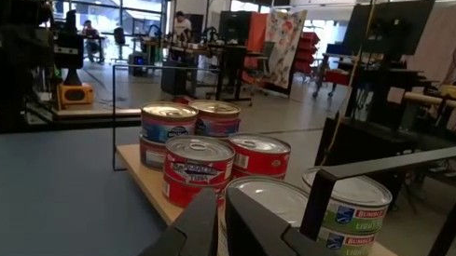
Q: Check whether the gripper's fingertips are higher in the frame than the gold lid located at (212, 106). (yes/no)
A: no
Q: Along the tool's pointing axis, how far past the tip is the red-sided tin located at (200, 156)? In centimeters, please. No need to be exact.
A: 22 cm
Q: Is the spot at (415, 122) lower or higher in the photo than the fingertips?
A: higher
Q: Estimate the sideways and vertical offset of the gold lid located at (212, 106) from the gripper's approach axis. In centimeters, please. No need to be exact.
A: right by 2 cm / down by 5 cm
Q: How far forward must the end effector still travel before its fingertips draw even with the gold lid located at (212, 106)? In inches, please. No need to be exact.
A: 16 in
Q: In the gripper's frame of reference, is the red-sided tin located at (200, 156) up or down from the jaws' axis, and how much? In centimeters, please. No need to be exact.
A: down by 7 cm
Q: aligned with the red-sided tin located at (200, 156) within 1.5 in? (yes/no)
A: no
